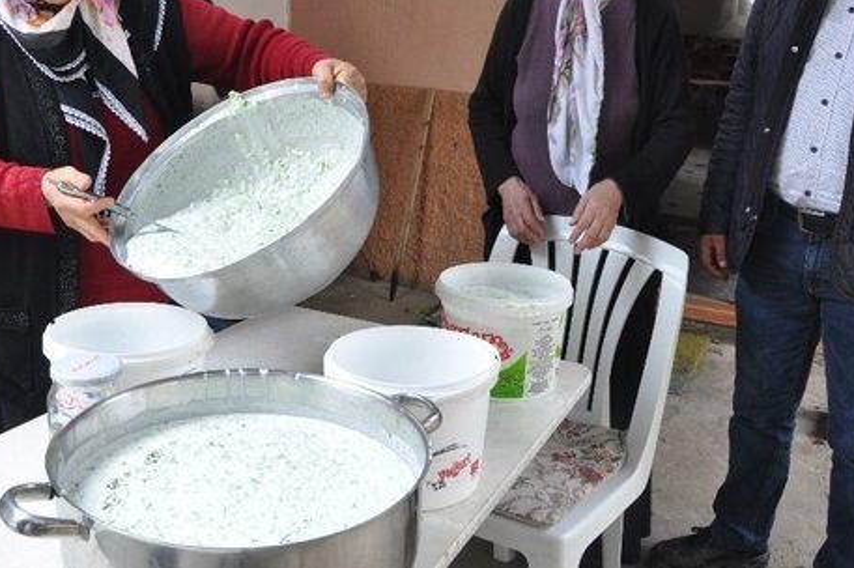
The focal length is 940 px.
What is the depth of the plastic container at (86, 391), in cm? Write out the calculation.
Edges: (46, 414), (120, 361)
Real size ≈ 10.2 cm
Size in pixels = √((120 - 46)² + (414 - 361)²) = 91 px
Depth = focal length × real size / size in pixels = 940 × 10.2 / 91 = 105.4 cm
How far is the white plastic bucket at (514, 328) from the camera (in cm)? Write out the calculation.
Edges: (435, 293), (573, 293)
Real size ≈ 20.8 cm
Size in pixels = 573 - 435 = 138 px
Depth = focal length × real size / size in pixels = 940 × 20.8 / 138 = 141.7 cm
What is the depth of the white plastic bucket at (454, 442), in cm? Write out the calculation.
Edges: (423, 326), (424, 511)
Real size ≈ 22.8 cm
Size in pixels = √((424 - 423)² + (511 - 326)²) = 185 px
Depth = focal length × real size / size in pixels = 940 × 22.8 / 185 = 115.8 cm
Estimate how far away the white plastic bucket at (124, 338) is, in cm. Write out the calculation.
Edges: (44, 355), (212, 332)
Real size ≈ 22.7 cm
Size in pixels = √((212 - 44)² + (355 - 332)²) = 170 px
Depth = focal length × real size / size in pixels = 940 × 22.7 / 170 = 125.5 cm
